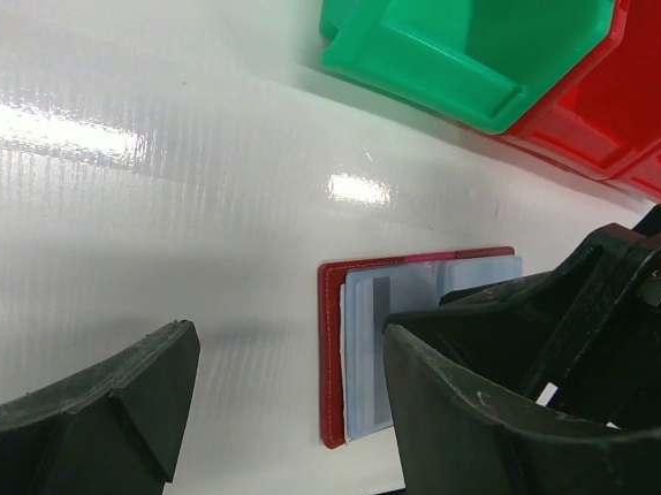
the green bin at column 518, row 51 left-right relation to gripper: right
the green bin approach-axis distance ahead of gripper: 16.6 cm
